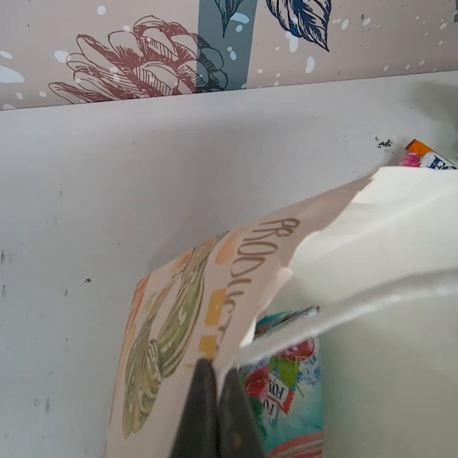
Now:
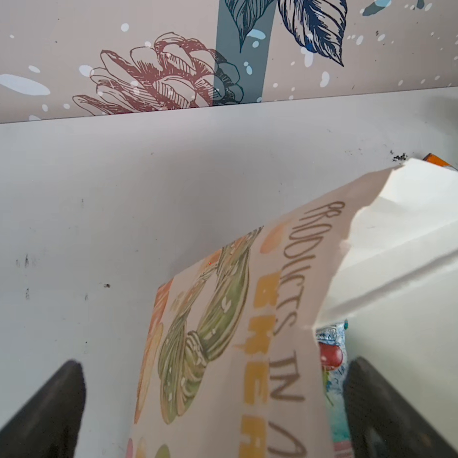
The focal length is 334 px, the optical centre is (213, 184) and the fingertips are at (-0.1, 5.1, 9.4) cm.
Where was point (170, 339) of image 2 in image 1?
[137, 344]
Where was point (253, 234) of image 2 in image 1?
[218, 238]
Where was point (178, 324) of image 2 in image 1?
[145, 328]
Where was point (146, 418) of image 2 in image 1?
[114, 425]
